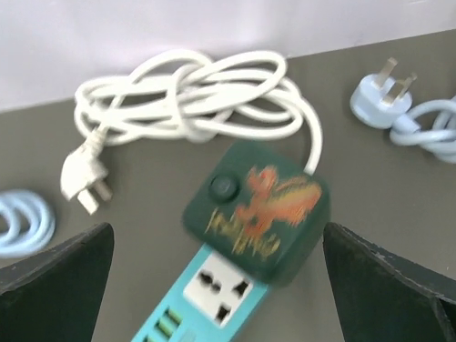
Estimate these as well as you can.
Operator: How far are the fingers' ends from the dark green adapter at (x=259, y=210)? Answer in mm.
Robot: around 26 millimeters
